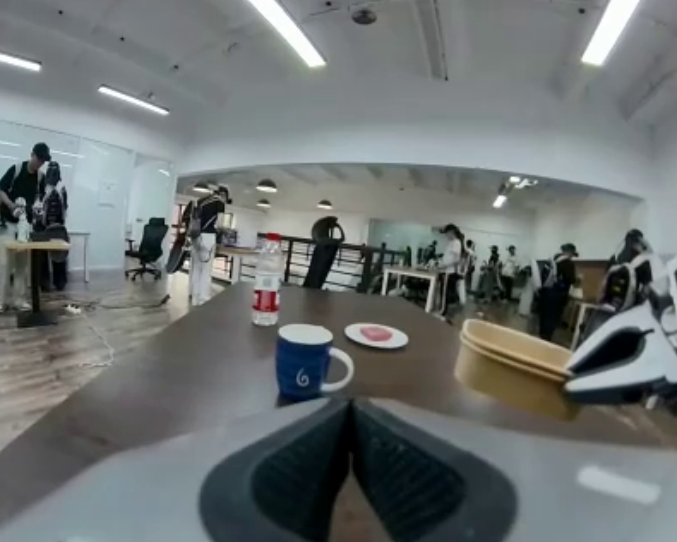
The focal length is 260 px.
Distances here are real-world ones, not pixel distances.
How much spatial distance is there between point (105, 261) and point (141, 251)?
0.692 metres

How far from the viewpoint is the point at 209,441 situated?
0.068m

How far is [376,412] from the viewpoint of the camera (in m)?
0.094

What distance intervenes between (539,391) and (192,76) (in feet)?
18.044

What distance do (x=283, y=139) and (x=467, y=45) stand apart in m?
2.936

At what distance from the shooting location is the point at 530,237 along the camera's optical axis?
4.419 m

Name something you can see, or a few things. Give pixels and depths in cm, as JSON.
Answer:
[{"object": "container", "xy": [513, 364], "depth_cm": 22.1}]

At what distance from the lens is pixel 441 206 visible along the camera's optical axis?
193.90 inches

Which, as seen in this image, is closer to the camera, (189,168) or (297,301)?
(297,301)

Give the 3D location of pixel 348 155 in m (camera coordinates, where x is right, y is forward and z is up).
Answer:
(0.145, 3.504, 1.661)

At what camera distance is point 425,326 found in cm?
79.4

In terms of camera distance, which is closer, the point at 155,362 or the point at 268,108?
the point at 155,362

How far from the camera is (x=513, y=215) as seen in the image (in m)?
4.493

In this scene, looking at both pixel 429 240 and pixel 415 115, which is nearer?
pixel 415 115

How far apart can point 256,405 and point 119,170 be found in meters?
5.463

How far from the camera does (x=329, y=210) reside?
508.9cm

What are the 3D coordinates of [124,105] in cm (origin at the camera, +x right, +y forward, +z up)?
(-378.5, 330.6, 292.3)

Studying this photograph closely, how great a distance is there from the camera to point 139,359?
35.4 cm
